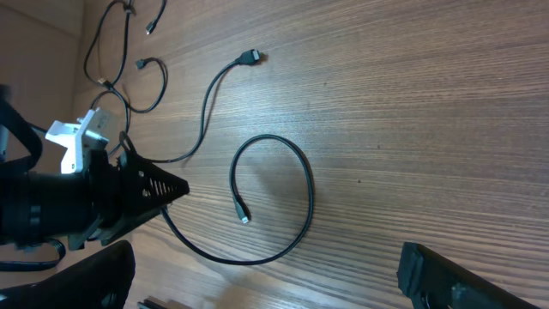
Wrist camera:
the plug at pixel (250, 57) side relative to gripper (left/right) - Left.
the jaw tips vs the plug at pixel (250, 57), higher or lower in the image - Lower.
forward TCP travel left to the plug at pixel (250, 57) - 39.6cm.
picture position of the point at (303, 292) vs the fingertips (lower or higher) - Lower.
